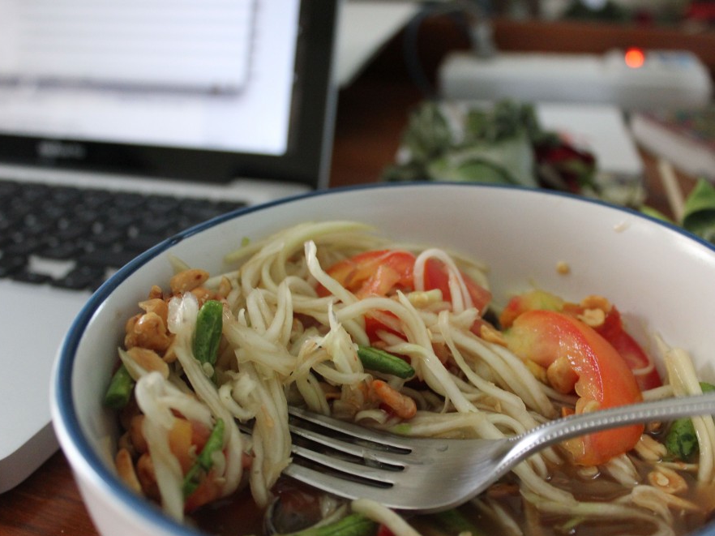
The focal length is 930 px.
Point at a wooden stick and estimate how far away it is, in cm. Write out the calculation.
Position in the image: (671, 188)
Endpoints: (661, 159), (679, 221)
Apparent size = sqrt((679 - 661)**2 + (221 - 159)**2) = 65 px
Physical size ~ 3.2 cm
Depth = focal length * physical size / apparent size = 930 * 3.2 / 65 = 45.8 cm
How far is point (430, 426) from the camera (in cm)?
26.8
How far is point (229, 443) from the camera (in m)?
0.251
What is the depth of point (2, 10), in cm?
44.2
